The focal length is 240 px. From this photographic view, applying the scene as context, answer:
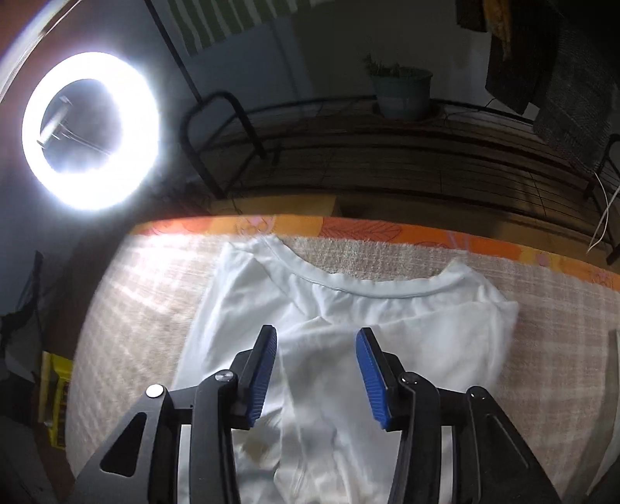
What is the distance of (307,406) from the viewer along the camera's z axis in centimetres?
13.9

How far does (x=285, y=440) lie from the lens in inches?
5.16

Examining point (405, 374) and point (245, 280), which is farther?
point (245, 280)

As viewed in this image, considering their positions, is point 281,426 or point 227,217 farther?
point 227,217

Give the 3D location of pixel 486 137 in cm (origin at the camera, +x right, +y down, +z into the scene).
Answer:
(39.9, -30.2, 37.5)

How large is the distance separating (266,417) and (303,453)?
0.04 meters

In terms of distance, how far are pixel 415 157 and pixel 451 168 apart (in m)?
0.13

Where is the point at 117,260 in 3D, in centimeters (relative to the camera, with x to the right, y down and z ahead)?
(-39.2, -1.8, 36.6)

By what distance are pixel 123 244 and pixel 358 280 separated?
1.593 ft

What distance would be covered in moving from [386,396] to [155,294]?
0.29 meters

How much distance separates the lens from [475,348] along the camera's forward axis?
12.8 cm

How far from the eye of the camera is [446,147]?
0.71m

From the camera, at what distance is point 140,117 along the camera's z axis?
20.8 centimetres

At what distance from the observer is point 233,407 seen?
64 mm

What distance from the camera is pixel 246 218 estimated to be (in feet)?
0.90

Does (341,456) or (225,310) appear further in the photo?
(225,310)

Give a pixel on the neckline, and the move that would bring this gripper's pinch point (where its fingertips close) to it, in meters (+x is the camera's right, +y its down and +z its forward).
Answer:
[364, 288], offset (0.039, -0.022, 0.050)

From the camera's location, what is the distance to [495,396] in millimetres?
110
